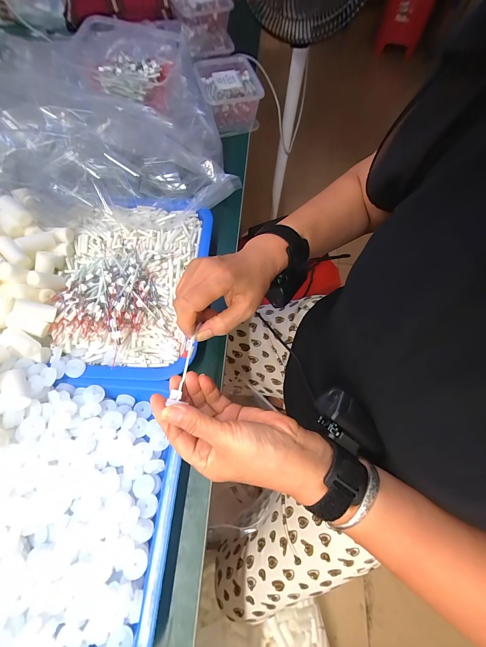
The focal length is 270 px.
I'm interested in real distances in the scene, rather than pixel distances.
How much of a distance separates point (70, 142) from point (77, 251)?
0.461ft

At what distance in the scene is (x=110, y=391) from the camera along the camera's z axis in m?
0.32

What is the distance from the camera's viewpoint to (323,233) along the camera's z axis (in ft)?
1.10

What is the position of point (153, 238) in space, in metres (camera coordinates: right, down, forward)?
(-0.134, -0.127, 0.404)

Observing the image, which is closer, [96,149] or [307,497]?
[307,497]

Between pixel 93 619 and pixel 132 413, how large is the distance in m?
0.17

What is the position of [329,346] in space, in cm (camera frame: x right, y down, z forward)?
(12.1, 3.2, 37.7)

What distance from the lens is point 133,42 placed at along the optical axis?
45.3cm

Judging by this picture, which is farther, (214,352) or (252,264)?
(214,352)

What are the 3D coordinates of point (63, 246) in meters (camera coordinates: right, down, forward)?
(-0.253, -0.109, 0.380)

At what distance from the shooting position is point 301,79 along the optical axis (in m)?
0.74

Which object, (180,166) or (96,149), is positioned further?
(180,166)

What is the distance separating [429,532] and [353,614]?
3.132 feet

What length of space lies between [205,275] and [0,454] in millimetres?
264

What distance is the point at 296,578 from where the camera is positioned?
0.43 metres

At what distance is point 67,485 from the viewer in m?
0.27

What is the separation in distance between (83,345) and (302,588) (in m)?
0.50

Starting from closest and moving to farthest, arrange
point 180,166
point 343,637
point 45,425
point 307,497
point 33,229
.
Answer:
point 307,497
point 45,425
point 33,229
point 180,166
point 343,637

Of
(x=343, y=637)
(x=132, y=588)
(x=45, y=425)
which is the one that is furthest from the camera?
(x=343, y=637)

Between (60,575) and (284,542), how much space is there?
334 mm

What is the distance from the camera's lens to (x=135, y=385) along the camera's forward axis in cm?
31.5

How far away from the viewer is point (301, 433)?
241mm

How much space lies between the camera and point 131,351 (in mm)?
333
